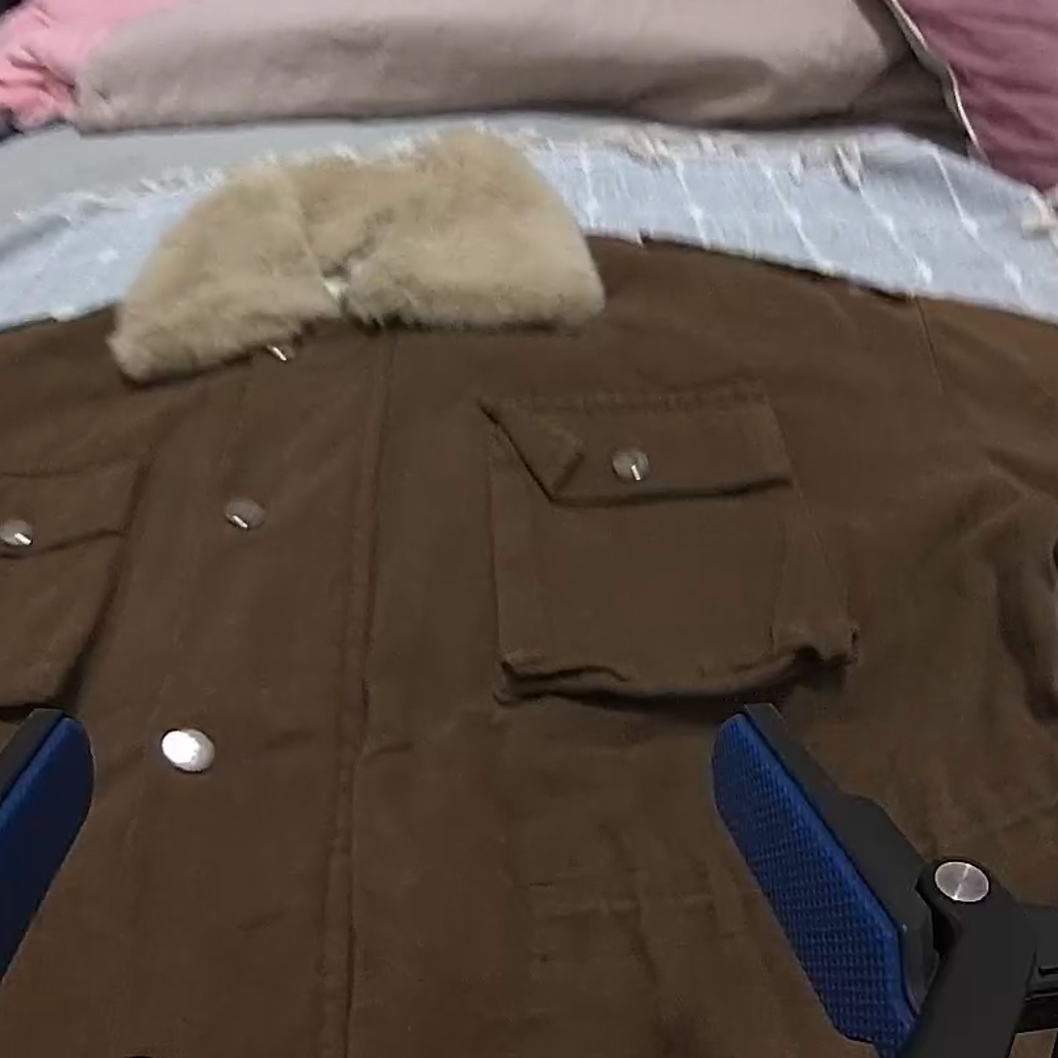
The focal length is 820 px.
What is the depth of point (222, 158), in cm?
65.4
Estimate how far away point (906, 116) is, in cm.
56.5
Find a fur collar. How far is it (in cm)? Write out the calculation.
Pixel: (355, 262)
Opposite edges: (135, 277), (573, 218)
Size in the image = √((573 − 135)² + (277 − 218)²) = 442 px
True size ≈ 23.5 cm
Distance = focal length × true size ÷ size in the image = 820 × 23.5 ÷ 442 = 43.6 cm
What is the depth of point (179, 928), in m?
0.190
